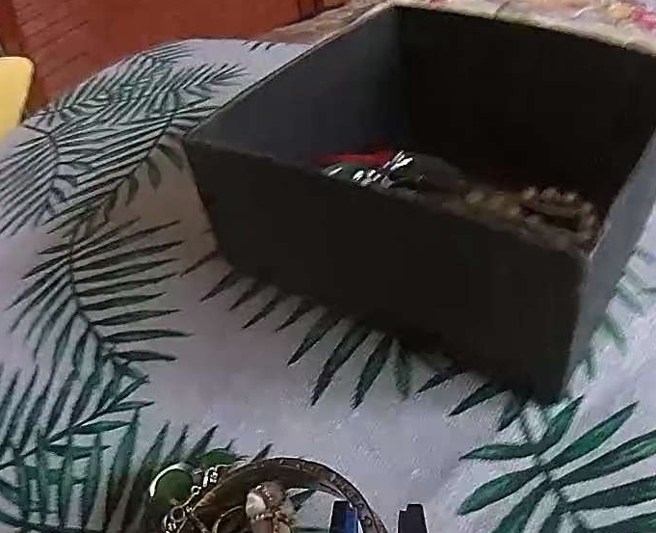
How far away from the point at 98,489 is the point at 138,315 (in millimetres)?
69

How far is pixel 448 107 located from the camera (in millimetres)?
247

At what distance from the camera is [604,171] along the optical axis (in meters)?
0.210

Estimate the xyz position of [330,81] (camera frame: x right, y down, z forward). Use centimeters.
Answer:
(0.0, -7.2, 22.4)

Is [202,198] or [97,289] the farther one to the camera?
[97,289]

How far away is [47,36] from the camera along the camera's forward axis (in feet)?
2.718

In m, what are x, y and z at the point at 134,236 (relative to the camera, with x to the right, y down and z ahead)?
(-0.082, -0.015, 0.245)

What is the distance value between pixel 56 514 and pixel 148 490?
0.032 metres

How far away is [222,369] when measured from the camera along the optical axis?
0.595 feet

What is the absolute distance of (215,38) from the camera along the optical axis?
1.132 meters

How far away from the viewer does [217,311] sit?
0.201m

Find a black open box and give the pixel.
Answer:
(430, 267)

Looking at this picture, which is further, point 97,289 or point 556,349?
point 97,289

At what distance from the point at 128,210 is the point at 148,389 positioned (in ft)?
0.357

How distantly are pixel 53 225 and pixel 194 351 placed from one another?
0.130m

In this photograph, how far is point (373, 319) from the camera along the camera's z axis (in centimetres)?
17.8

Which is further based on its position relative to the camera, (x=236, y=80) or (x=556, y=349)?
(x=236, y=80)

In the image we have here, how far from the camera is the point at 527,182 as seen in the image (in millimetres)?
232
